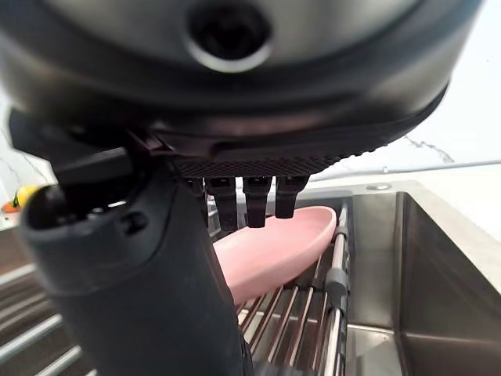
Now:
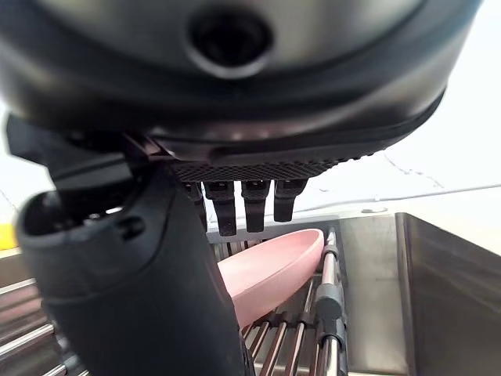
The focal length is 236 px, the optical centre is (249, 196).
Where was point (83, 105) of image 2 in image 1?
on the gripper
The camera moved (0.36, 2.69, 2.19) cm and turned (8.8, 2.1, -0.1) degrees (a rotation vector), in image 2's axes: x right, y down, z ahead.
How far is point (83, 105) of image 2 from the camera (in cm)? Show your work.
Match in image 1: it moves with the camera, so can't triangulate
Estimated depth ≈ 5.2 cm
